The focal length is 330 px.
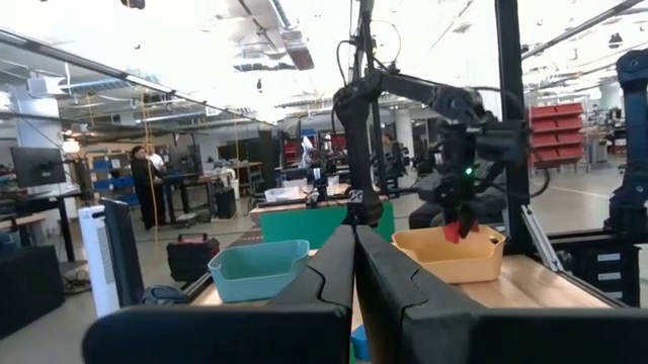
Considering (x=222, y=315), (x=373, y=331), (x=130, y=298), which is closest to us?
(x=222, y=315)

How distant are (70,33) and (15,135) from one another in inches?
59.56

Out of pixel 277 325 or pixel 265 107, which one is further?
pixel 265 107

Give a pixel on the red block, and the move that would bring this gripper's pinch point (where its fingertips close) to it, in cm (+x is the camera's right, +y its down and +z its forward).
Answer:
(454,232), offset (24.2, 7.4, 53.5)

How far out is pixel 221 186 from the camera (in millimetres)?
4972

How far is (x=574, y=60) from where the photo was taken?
405.3cm

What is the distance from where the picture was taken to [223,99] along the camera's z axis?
4938mm

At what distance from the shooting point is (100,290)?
2.40m

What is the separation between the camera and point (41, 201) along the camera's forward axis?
3.34 metres

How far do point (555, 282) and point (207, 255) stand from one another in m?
3.08

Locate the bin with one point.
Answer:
[447,256]

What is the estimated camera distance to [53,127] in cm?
445.7

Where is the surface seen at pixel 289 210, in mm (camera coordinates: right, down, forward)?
(-192, 134, 1715)

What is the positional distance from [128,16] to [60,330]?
3.16 metres

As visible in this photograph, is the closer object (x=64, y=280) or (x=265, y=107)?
(x=64, y=280)

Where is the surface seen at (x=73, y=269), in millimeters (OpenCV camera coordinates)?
(-2668, 893, 3431)

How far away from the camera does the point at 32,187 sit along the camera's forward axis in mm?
3431

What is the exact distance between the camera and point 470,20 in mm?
4058

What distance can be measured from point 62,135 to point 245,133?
2513 mm
